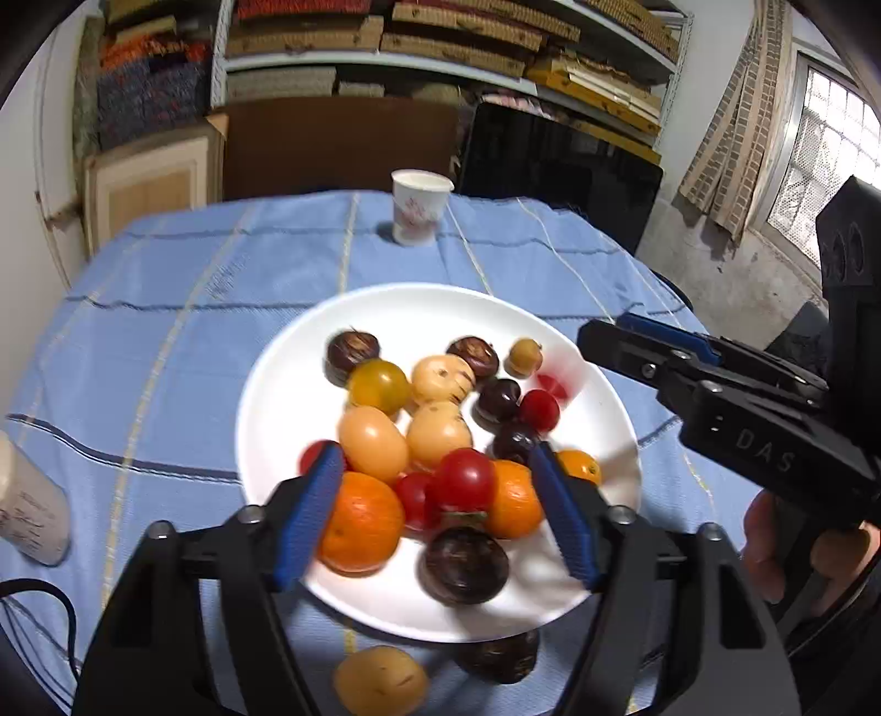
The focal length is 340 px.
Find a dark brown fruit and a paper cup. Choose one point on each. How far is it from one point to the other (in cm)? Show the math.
Dark brown fruit: pixel (350, 349), depth ≈ 21.9 cm
Paper cup: pixel (420, 195), depth ≈ 34.7 cm
Offset across the image ≈ 18.3 cm
Depth offset = 34.7 − 21.9 = 12.8 cm
Distance = √(offset across the image² + depth offset²) = √(18.3² + 12.8²) = 22.3 cm
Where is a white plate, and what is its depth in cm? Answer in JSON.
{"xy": [289, 406], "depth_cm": 19.5}
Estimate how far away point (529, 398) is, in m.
0.218
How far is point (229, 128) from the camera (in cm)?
77.8
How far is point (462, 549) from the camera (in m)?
0.143
